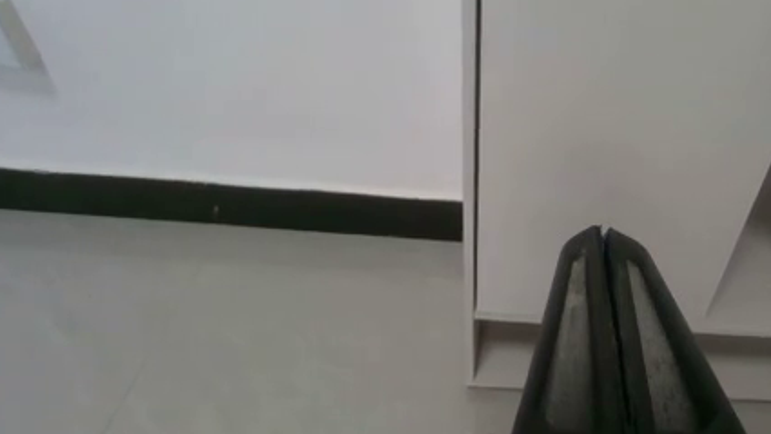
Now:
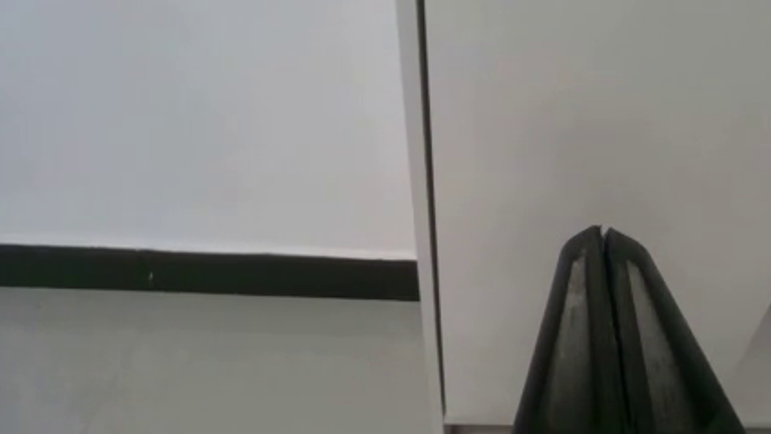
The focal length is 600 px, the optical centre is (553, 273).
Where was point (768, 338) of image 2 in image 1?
[759, 265]
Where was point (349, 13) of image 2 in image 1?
out of view
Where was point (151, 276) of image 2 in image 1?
[215, 210]
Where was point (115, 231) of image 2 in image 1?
[187, 166]
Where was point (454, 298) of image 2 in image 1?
[494, 186]
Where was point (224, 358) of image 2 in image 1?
[279, 280]
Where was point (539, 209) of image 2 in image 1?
[566, 105]
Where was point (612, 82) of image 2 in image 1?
out of view
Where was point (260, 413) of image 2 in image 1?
[311, 324]
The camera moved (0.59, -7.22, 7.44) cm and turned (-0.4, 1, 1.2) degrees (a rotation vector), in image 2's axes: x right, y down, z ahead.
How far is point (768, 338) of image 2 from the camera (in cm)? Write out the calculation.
In image 1: (759, 265)
Lens distortion: small
Corrected for the turn = (759, 265) rotated by (0.4, -1, -1.2) degrees = (747, 257)
Shift in y = 257 - 338 = -81 px
Pixels from centre = 257 - 273 = -16 px
Depth = (focal length * move down - pixels from centre * move ahead) / shift = (600 * (-7.22) - (-16) * 7.44) / (-81) = (-4332 - (-119.04)) / (-81) = -4212.96 / (-81) = 52.0 cm
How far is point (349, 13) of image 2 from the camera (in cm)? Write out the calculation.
In image 1: out of view, so can't triangulate
Estimated depth: about 43.8 cm
